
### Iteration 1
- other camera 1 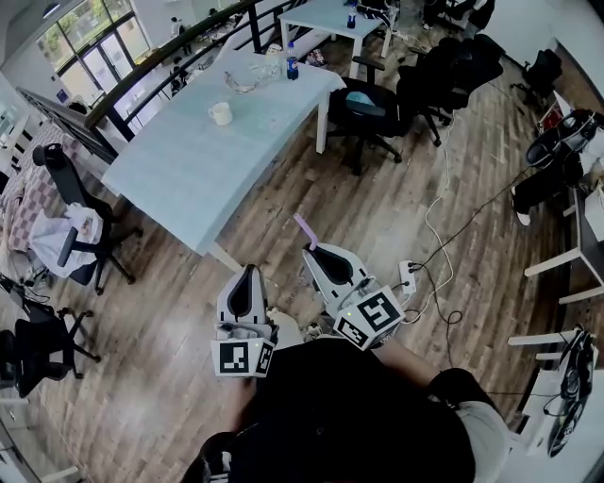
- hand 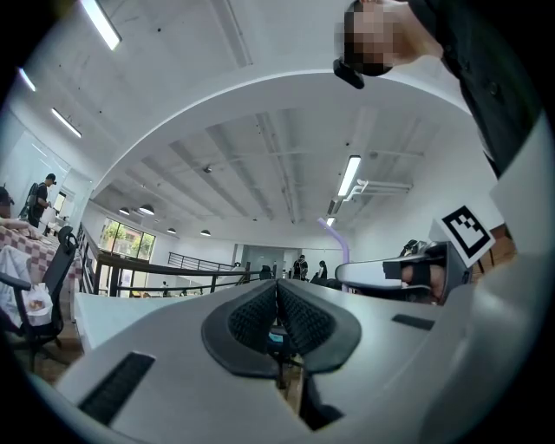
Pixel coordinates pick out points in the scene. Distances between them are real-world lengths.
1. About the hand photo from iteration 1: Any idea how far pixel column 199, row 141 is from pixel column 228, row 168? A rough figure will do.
Pixel column 199, row 141 and pixel column 228, row 168 are 106 centimetres apart.
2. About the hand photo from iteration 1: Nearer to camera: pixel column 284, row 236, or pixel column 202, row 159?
Between pixel column 284, row 236 and pixel column 202, row 159, the one closer to the camera is pixel column 202, row 159.

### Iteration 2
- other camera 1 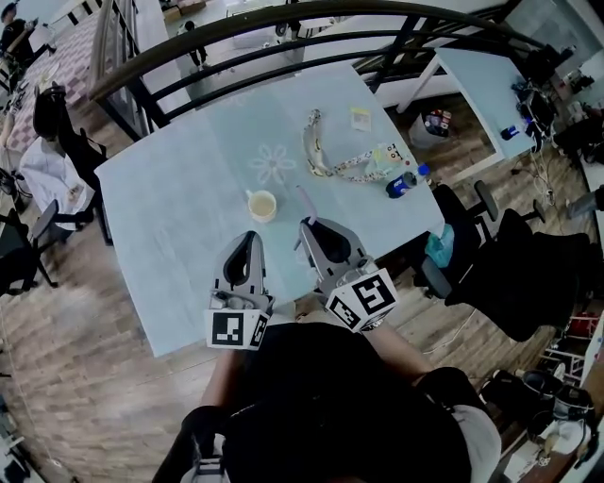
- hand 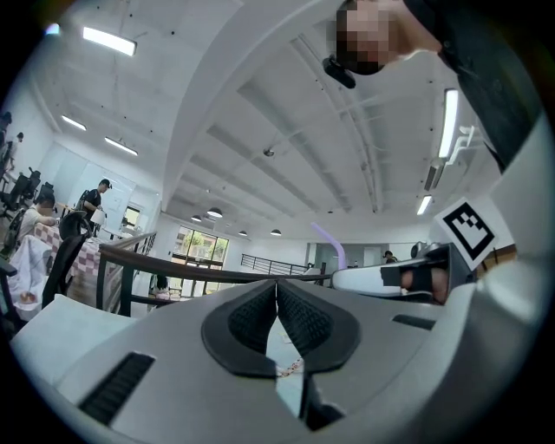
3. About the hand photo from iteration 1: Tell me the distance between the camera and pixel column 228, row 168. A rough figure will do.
The z-distance from the camera to pixel column 228, row 168 is 340 centimetres.
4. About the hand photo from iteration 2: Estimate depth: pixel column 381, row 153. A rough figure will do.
The depth of pixel column 381, row 153 is 208 centimetres.
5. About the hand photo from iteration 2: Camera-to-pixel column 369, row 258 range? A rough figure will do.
Seen from the camera, pixel column 369, row 258 lies at a depth of 459 centimetres.
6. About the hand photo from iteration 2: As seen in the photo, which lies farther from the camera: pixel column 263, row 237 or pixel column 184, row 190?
Comparing pixel column 184, row 190 and pixel column 263, row 237, the more distant object is pixel column 263, row 237.
